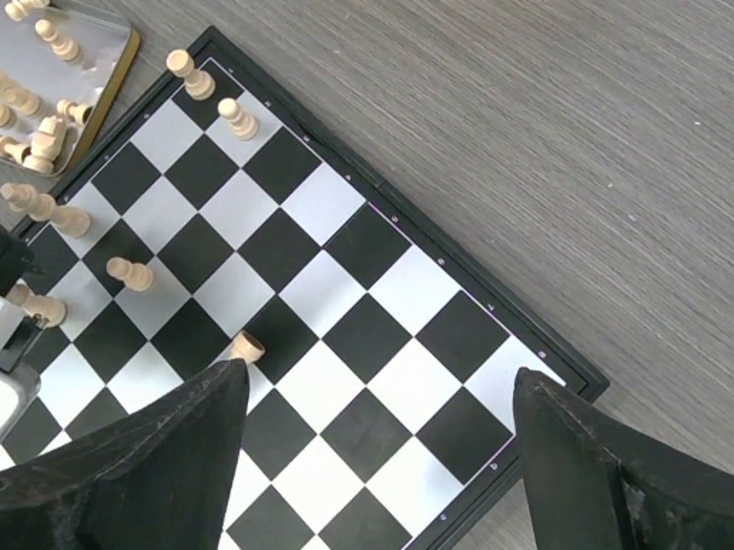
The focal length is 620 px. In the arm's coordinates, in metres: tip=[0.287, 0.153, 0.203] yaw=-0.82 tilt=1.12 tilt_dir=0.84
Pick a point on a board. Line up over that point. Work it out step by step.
Board: at (294, 254)
Where the gripper would land: (441, 418)
Offset right in the picture ≈ -0.080 m
Offset up in the picture ≈ 0.090 m
Picture right, in the arm's axes = (cos(yaw), sin(yaw)) = (cos(-0.82), sin(-0.82)) = (0.682, -0.731)
Picture up, in the arm's axes = (-sin(yaw), cos(yaw)) = (0.731, 0.682)
Move = offset right · picture right + offset up · picture up = -0.080 · (0.682, -0.731) + 0.090 · (0.731, 0.682) = (0.011, 0.120) m
Target = tip + move = (0.287, 0.153) + (0.011, 0.120) = (0.298, 0.273) m
Length of the move = √(0.011² + 0.120²) = 0.121 m
Lined up before the move (within 0.02 m)? 0.121 ≥ 0.02, so no
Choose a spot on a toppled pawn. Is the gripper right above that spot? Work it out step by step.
Toppled pawn: at (126, 271)
Where the gripper would land: (441, 418)
Offset right in the picture ≈ -0.170 m
Offset up in the picture ≈ 0.079 m
Picture right, in the arm's axes = (cos(yaw), sin(yaw)) = (cos(-0.82), sin(-0.82)) = (0.682, -0.731)
Picture up, in the arm's axes = (-sin(yaw), cos(yaw)) = (0.731, 0.682)
Move = offset right · picture right + offset up · picture up = -0.170 · (0.682, -0.731) + 0.079 · (0.731, 0.682) = (-0.058, 0.178) m
Target = tip + move = (0.287, 0.153) + (-0.058, 0.178) = (0.229, 0.331) m
Length of the move = √((-0.058)² + 0.178²) = 0.187 m
Lined up (within 0.02 m)? 0.187 ≥ 0.02, so no
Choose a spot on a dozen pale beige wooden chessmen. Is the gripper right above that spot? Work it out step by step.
Dozen pale beige wooden chessmen: at (197, 80)
Where the gripper would land: (441, 418)
Offset right in the picture ≈ -0.139 m
Offset up in the picture ≈ 0.197 m
Picture right, in the arm's axes = (cos(yaw), sin(yaw)) = (cos(-0.82), sin(-0.82)) = (0.682, -0.731)
Picture up, in the arm's axes = (-sin(yaw), cos(yaw)) = (0.731, 0.682)
Move = offset right · picture right + offset up · picture up = -0.139 · (0.682, -0.731) + 0.197 · (0.731, 0.682) = (0.049, 0.236) m
Target = tip + move = (0.287, 0.153) + (0.049, 0.236) = (0.336, 0.389) m
Length of the move = √(0.049² + 0.236²) = 0.241 m
Lined up (within 0.02 m)? 0.241 ≥ 0.02, so no
